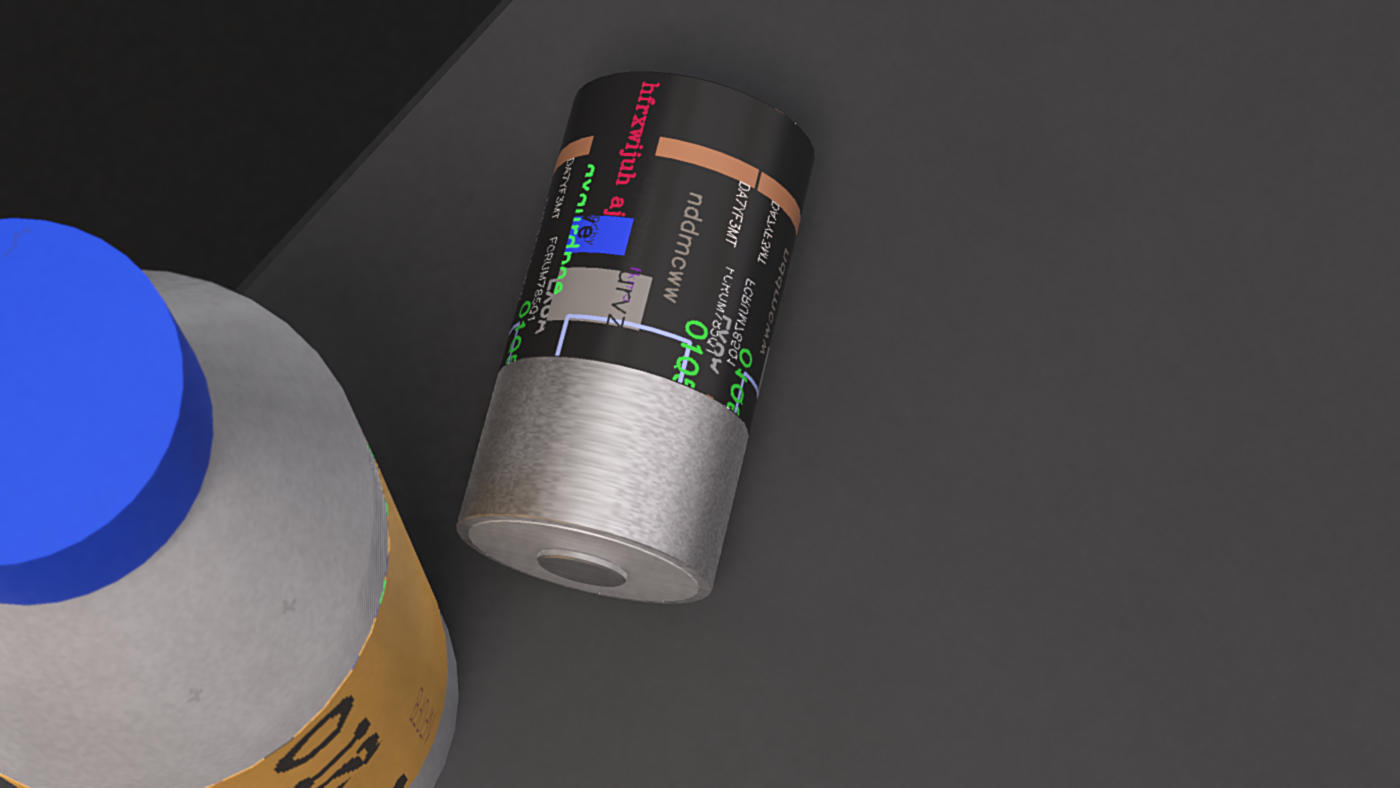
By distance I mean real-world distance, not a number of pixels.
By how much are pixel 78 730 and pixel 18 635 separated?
0.014m

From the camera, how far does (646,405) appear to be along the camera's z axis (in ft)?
0.976

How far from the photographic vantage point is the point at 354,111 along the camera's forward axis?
0.878 meters

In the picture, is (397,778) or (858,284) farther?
(858,284)

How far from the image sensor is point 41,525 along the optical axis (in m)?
0.196

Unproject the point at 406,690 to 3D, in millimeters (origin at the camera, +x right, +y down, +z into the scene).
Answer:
(-33, 33, 274)

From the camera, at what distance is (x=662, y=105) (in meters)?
0.310

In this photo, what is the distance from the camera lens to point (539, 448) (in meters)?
0.297

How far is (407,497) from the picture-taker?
327 mm

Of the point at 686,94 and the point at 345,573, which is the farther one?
the point at 686,94

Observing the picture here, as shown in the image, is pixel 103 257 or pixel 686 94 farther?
pixel 686 94

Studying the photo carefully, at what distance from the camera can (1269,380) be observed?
1.091 ft

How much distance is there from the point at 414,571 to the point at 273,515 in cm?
5.1

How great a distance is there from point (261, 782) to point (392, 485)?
0.084 meters

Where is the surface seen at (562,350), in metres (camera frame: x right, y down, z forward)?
(-0.017, -0.005, 0.301)

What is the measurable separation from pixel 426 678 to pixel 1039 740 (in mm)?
83

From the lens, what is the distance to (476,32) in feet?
1.151

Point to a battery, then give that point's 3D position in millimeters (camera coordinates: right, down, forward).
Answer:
(640, 339), at (-7, -7, 300)
